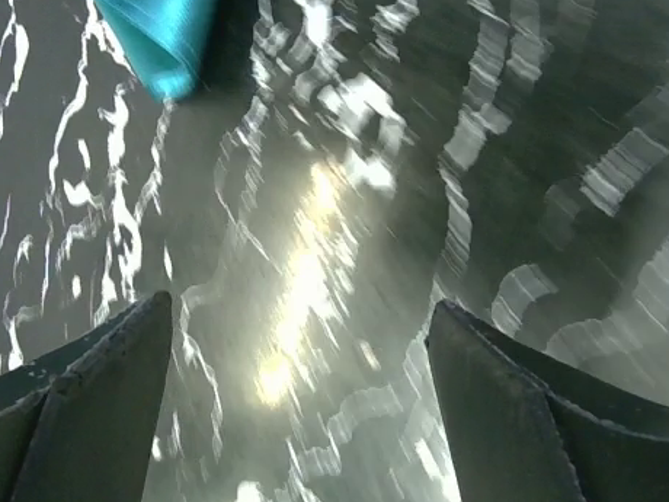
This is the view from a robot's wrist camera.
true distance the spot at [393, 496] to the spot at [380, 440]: 2.5 centimetres.
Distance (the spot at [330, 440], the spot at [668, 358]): 13.3 centimetres.
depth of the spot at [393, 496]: 24.3 centimetres.
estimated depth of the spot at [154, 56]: 22.6 centimetres.
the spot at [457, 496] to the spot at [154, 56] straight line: 21.7 centimetres.
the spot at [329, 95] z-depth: 22.6 centimetres.
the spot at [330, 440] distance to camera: 24.8 centimetres.
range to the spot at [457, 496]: 23.3 centimetres.
